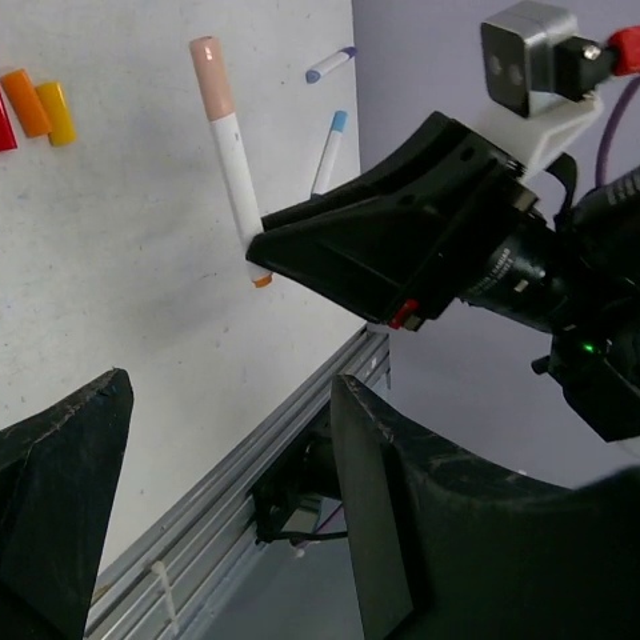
In the photo, the brownish-peach pen cap is found to the left of the gripper.
Measured along the approach axis, the fingertips are short of the brownish-peach pen cap by 133 millimetres.
